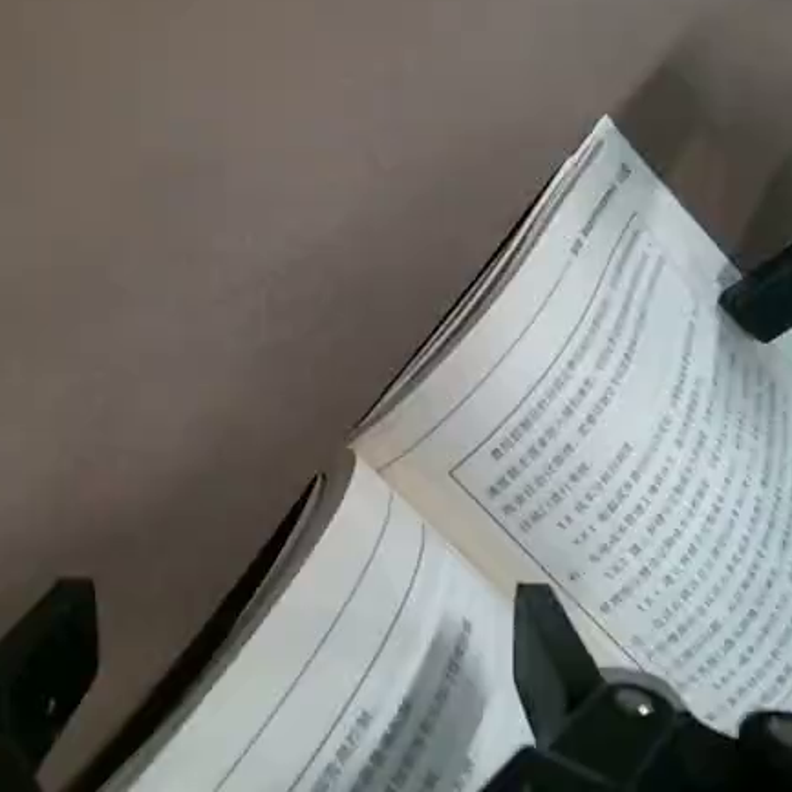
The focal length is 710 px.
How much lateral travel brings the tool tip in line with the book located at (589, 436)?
7.5 cm right, approximately.
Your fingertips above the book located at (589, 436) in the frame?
No.
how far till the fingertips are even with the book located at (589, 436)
About 4.7 cm.
